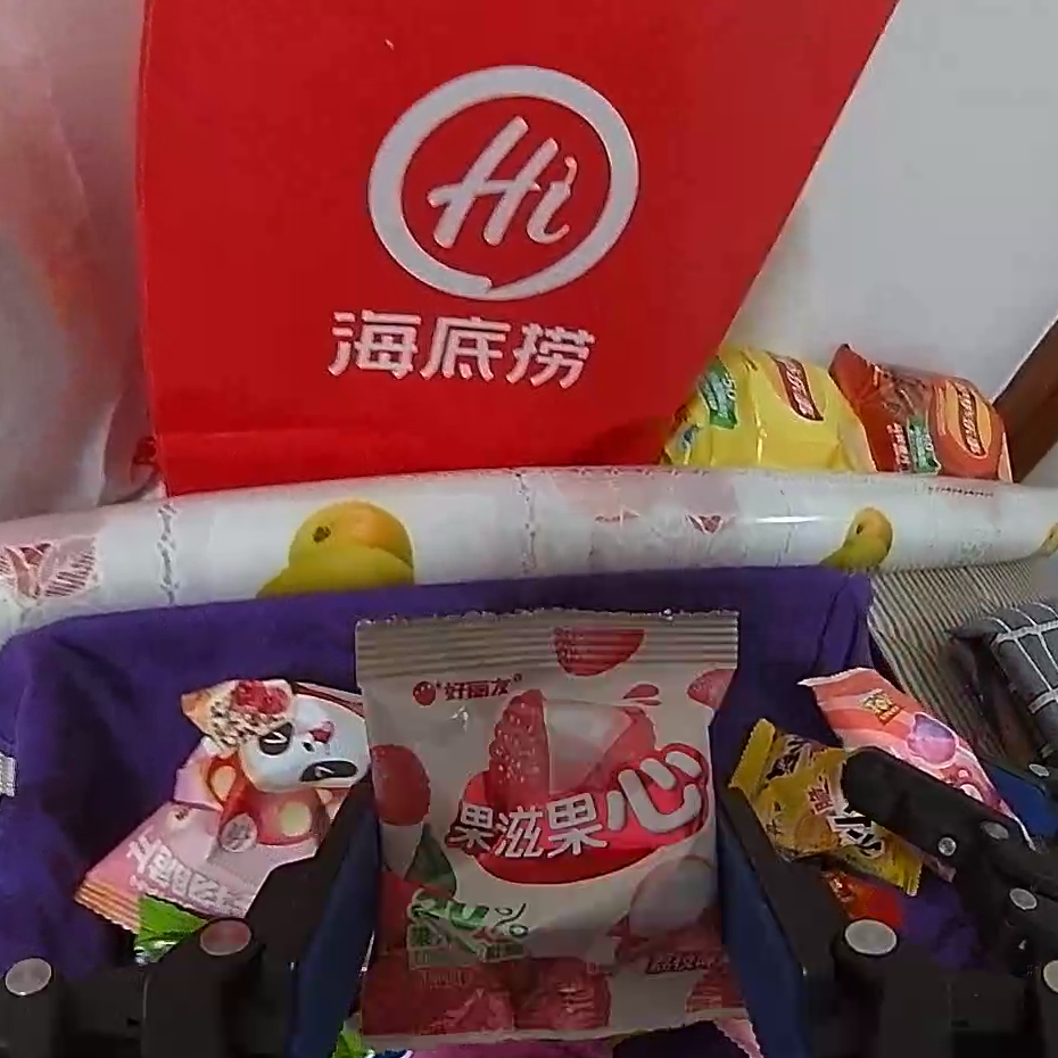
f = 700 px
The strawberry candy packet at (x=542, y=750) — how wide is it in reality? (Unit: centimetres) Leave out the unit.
5.2
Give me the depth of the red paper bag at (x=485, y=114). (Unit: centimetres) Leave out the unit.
16.0
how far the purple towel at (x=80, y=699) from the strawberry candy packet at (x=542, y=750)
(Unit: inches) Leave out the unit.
6.2
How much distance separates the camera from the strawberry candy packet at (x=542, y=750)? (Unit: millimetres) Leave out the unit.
109
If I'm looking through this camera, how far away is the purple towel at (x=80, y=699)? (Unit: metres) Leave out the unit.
0.179
